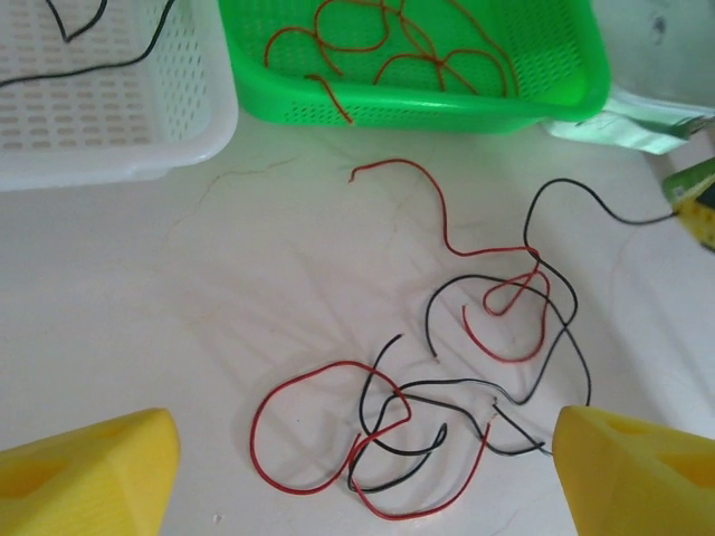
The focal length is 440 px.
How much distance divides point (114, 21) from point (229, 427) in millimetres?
323

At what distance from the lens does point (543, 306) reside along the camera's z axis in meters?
0.440

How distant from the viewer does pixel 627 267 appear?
1.644ft

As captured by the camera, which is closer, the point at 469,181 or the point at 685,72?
the point at 469,181

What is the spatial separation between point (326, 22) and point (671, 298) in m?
0.496

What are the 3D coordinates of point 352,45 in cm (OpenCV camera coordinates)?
(-0.6, -21.6, 42.5)

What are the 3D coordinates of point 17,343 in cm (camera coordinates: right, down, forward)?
(-21.5, 4.8, 27.4)

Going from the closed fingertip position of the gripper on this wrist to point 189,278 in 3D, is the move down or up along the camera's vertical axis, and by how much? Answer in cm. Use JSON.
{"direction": "up", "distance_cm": 2.7}

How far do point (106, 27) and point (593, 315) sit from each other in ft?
1.705

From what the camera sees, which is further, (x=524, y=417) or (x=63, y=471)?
(x=524, y=417)

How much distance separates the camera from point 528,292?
438 mm

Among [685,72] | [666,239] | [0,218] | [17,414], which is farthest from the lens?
[666,239]

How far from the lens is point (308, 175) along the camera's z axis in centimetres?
37.9

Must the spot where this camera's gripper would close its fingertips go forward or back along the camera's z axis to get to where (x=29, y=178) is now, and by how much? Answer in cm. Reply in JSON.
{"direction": "forward", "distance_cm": 11.5}

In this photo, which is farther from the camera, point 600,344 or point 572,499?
point 600,344

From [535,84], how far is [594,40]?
0.212 ft

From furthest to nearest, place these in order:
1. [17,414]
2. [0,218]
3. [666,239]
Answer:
[666,239], [0,218], [17,414]

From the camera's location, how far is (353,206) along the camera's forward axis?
388mm

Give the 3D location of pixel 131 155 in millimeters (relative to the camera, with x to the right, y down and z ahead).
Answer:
(-118, -58, 226)

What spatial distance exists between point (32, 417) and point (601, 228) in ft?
1.806

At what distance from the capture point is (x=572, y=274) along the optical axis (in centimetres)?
46.6

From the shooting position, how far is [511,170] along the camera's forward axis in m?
0.470

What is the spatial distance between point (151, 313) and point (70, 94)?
0.558 feet

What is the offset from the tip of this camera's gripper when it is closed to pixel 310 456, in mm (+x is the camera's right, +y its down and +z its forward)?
(-37, 104, 229)

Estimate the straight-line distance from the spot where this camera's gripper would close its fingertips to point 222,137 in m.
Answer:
0.205

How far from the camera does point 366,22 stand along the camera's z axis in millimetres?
439

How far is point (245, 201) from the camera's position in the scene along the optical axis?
1.157ft
